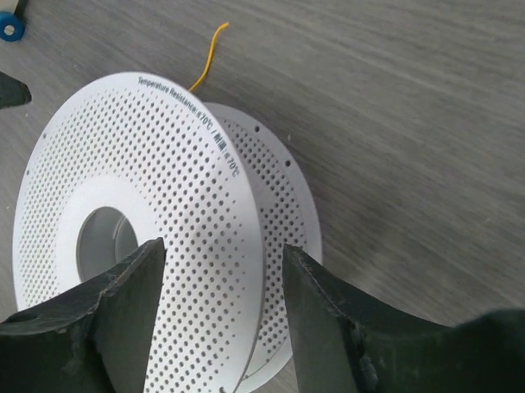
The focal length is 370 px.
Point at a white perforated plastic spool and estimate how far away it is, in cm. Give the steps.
Position in the image: (289, 217)
Edge pixels: (258, 122), (282, 368)
Span in the image = √((282 - 258)² + (368 - 122)²) = 247 px
Physical span ≈ 14.5 cm
Depth = focal length × physical span / span in the image = 370 × 14.5 / 247 = 21.7 cm
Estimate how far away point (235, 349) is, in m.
0.152
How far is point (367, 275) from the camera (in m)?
0.188
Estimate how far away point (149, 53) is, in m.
0.282
